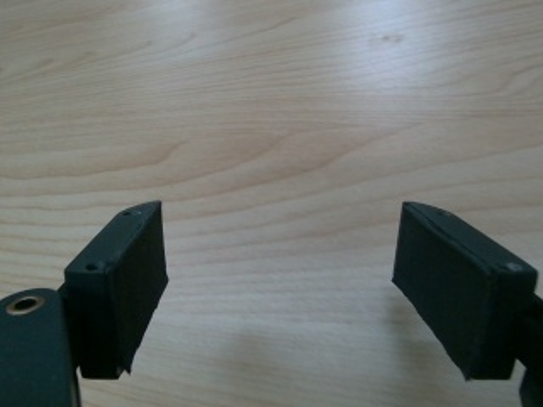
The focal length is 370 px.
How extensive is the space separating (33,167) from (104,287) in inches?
6.95

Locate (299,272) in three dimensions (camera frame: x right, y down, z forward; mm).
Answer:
(10, 25, 134)

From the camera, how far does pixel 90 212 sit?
6.78 inches

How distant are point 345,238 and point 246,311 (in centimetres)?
4.5

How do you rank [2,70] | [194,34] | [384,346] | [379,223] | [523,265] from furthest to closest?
1. [2,70]
2. [194,34]
3. [379,223]
4. [384,346]
5. [523,265]

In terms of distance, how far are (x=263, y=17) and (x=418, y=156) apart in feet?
0.468

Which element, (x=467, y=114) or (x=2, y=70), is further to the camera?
(x=2, y=70)

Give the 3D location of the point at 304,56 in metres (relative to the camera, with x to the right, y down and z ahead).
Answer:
(0.018, -0.080, 0.201)

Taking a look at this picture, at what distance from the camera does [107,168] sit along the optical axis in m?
0.186

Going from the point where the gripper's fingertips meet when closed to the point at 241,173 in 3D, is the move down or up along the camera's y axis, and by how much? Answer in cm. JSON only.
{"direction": "up", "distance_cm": 2.0}

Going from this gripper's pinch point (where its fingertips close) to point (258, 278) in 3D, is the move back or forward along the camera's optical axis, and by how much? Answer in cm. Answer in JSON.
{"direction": "forward", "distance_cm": 2.4}

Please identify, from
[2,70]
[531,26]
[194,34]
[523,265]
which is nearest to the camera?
[523,265]

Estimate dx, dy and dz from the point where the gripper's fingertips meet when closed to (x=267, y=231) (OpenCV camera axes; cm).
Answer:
(-0.4, 0.5, 3.4)

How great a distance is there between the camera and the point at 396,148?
155 millimetres

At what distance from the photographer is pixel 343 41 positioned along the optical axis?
20.1 cm

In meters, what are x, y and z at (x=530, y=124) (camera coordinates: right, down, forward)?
(0.100, -0.031, 0.148)

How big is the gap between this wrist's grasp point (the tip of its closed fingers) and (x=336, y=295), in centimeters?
3.5

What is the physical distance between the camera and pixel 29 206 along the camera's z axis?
18.4 centimetres

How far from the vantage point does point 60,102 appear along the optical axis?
232 millimetres

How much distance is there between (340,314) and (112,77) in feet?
0.672

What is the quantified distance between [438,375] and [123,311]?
0.297 ft

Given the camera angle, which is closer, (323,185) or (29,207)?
(323,185)

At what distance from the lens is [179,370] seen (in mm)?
124

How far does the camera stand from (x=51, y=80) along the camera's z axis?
0.250 m

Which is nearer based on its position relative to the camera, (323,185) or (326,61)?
(323,185)

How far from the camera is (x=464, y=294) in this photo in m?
0.074
